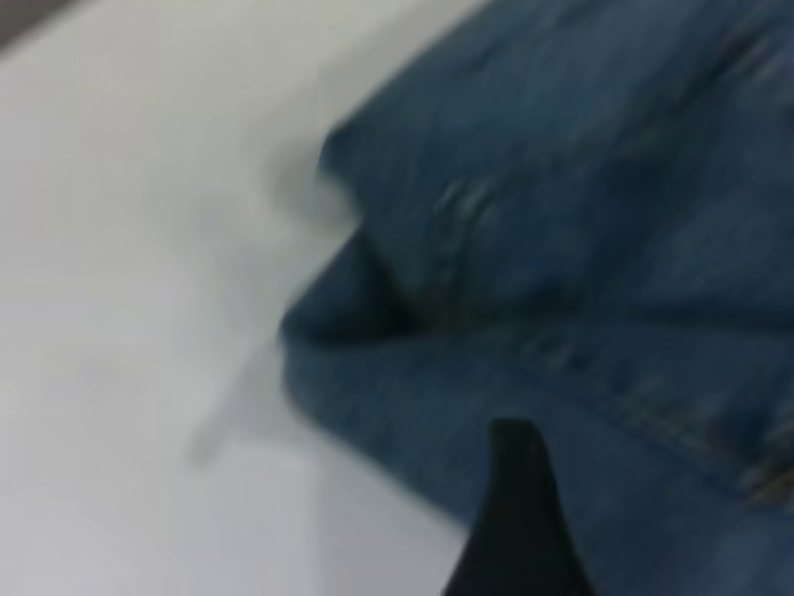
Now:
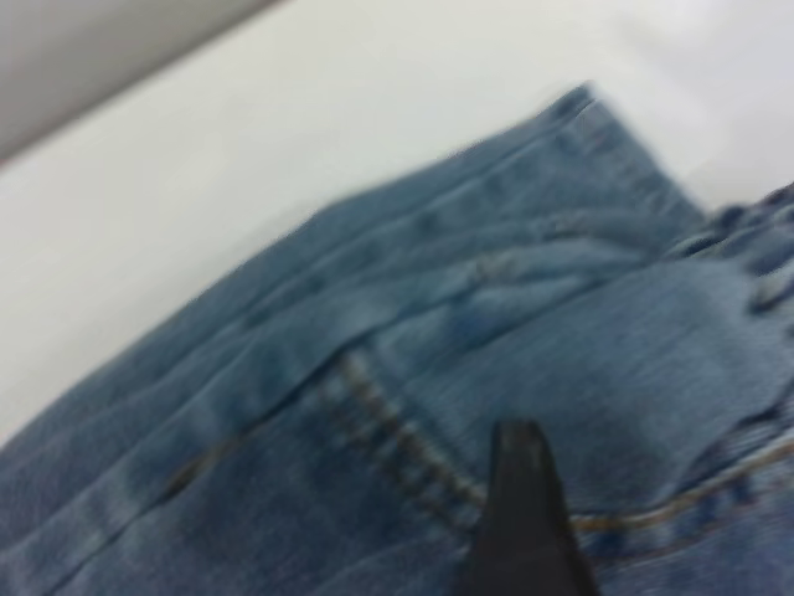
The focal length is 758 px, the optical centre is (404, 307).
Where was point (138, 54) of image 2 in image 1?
out of view
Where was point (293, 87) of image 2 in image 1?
out of view
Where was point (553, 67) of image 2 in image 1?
out of view
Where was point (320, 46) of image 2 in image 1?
out of view
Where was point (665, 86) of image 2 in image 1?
out of view
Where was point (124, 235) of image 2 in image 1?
out of view
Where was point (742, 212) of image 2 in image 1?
out of view
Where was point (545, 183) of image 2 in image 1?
out of view
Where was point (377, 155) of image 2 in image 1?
out of view
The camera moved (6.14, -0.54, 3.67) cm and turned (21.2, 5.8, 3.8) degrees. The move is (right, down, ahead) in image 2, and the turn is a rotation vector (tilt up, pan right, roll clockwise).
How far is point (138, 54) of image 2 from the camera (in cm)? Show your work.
Same point in image 1: out of view, so can't triangulate
Estimated depth ≈ 26.4 cm
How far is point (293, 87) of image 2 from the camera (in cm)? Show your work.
Same point in image 1: out of view, so can't triangulate
Estimated depth ≈ 26.7 cm
